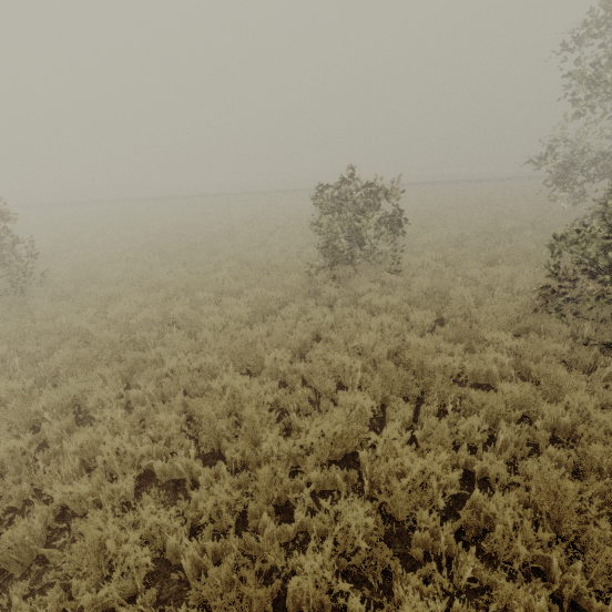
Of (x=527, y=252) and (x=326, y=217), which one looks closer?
(x=326, y=217)

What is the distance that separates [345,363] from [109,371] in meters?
4.35

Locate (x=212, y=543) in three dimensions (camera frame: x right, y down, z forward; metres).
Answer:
(-0.96, 2.43, 3.59)

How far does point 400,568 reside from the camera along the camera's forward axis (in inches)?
125

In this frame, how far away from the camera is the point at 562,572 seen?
3.24 m

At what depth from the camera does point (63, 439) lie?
197 inches

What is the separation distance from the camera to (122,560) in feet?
11.0

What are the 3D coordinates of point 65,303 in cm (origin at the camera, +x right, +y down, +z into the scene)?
(-677, -7, 1012)

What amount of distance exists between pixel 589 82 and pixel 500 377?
11.0 m

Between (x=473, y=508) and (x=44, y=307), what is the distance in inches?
443

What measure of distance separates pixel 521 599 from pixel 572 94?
1444 cm

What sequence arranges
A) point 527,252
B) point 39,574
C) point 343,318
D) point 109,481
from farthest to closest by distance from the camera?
point 527,252, point 343,318, point 109,481, point 39,574

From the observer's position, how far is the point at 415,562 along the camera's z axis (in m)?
3.51

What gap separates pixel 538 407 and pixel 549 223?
15.1m

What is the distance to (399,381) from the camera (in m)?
5.69

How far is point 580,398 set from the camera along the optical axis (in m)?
4.88

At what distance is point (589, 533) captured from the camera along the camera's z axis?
3320 millimetres

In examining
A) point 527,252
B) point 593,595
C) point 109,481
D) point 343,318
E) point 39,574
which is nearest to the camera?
point 593,595

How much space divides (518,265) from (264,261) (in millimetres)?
8025

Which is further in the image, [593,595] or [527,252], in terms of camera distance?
[527,252]

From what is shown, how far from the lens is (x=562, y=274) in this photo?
7.13m

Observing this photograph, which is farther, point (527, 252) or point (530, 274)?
point (527, 252)
